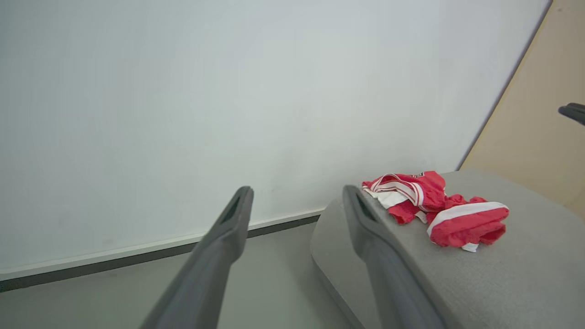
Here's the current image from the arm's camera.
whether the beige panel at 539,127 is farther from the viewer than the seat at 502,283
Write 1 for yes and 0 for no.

1

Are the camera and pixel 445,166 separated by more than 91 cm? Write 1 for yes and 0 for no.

1

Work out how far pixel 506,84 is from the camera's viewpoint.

128.0 cm

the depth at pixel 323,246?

64.1 cm

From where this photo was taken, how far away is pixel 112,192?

52.6 cm

